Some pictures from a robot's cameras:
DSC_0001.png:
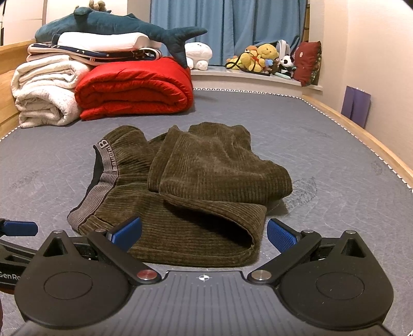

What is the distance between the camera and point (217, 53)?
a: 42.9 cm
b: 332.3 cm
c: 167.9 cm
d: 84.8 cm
c
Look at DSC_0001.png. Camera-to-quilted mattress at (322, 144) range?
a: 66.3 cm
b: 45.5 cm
a
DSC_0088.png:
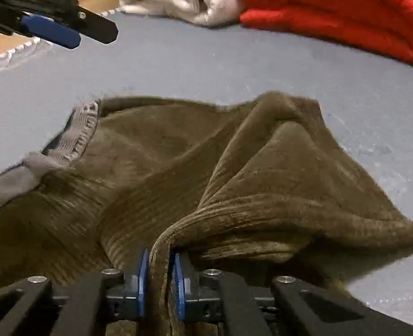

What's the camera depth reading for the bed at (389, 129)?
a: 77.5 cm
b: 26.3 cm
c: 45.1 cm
c
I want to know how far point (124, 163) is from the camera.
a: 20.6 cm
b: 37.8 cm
b
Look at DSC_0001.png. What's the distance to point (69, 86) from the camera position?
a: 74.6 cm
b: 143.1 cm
a
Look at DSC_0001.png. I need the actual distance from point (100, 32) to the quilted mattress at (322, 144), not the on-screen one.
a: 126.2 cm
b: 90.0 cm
a
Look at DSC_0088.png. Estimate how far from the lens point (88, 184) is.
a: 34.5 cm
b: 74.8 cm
a
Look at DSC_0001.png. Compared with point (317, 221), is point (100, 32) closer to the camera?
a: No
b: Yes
a
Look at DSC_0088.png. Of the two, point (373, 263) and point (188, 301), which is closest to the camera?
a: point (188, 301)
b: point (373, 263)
a
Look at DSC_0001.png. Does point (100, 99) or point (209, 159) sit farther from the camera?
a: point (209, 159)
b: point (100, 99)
b
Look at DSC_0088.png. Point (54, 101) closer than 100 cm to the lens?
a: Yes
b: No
a
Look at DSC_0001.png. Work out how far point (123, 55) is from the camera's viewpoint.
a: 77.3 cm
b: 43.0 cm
a
